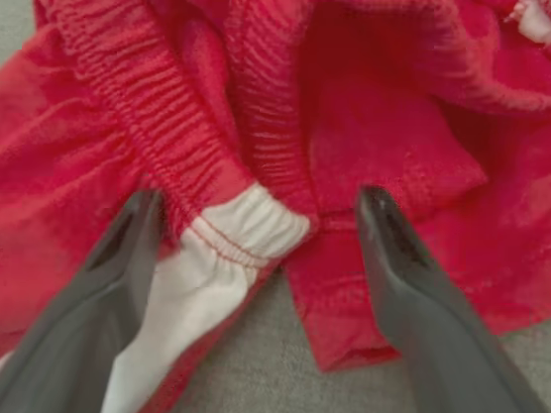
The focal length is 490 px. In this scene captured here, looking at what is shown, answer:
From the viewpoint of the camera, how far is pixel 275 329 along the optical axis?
120 mm

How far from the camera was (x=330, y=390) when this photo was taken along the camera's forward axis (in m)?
0.109

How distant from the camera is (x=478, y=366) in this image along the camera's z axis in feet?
0.227

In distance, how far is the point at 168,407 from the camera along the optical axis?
0.373ft

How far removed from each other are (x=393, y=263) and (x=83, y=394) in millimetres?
55

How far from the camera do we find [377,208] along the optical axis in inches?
3.92

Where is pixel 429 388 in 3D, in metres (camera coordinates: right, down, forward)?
(0.023, 0.027, 0.073)

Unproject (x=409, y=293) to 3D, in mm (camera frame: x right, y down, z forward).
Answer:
(23, 15, 82)

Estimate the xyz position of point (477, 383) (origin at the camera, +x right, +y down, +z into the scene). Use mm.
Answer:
(28, 25, 68)

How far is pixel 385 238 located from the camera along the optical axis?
3.67 inches

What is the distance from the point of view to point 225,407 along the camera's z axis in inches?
4.41

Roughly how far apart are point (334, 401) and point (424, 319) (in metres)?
0.040

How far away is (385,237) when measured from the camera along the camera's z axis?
0.307 feet

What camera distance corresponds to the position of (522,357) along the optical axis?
106 millimetres
